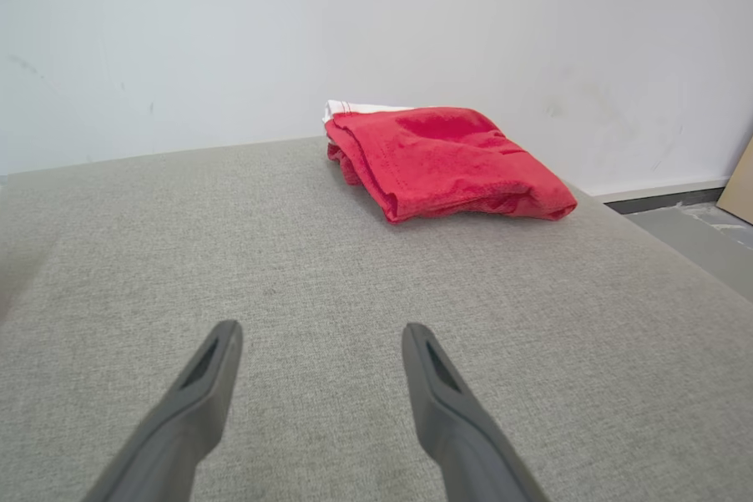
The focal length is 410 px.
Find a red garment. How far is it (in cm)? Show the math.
Pixel: (433, 159)
Edges: (340, 166), (540, 163)
Apparent size = sqrt((540 - 340)**2 + (166 - 163)**2) = 200 px
Physical size ~ 14.8 cm
Distance = focal length * physical size / apparent size = 410 * 14.8 / 200 = 30.3 cm
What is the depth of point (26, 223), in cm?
29.1
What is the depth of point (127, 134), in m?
0.665
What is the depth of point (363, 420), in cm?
17.6
